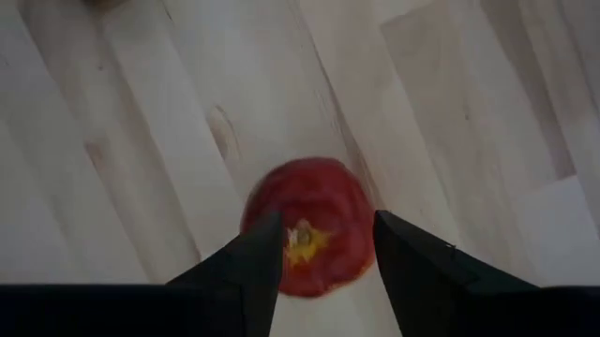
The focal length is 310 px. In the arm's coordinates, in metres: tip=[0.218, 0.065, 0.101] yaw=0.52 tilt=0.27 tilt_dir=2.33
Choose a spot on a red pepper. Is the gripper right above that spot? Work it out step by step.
Red pepper: at (311, 190)
Where the gripper would land: (330, 202)
Gap right in the image ~ -0.009 m
Gap up in the image ~ 0.005 m
Image right, in the arm's axes = (cos(yaw), sin(yaw)) = (cos(0.52), sin(0.52)) = (0.868, 0.497)
Image up, in the arm's axes = (-sin(yaw), cos(yaw)) = (-0.497, 0.868)
Move = gap right * image right + gap up * image up = -0.009 * (0.868, 0.497) + 0.005 * (-0.497, 0.868) = (-0.010, 0.000) m
Target = tip + move = (0.218, 0.065) + (-0.010, 0.000) = (0.208, 0.065) m
Distance to move = sqrt((-0.010)**2 + 0.000**2) = 0.010 m
Lined up (within 0.02 m)? 0.010 < 0.02, so yes
